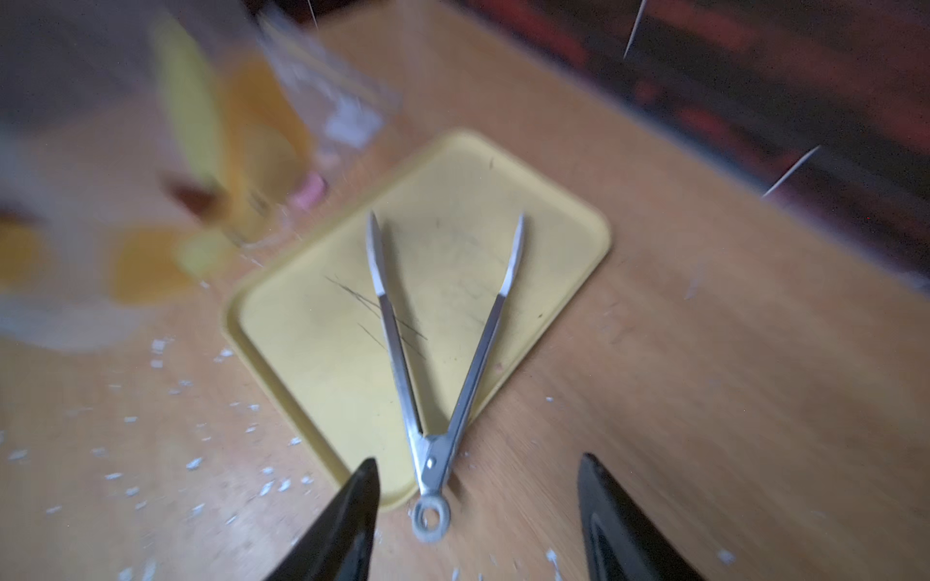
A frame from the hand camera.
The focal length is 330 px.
Q1. How far should you strafe to line up with the yellow tray at (302, 321) in centimetres? Round it.
A1. The left/right displacement of the yellow tray at (302, 321) relative to the tool tip is 15 centimetres left.

Q2. how far forward must the claw go to be level with the yellow tray at (302, 321)
Give it in centimetres. Round it.
A2. The approach depth from the fingertips to the yellow tray at (302, 321) is about 17 centimetres.

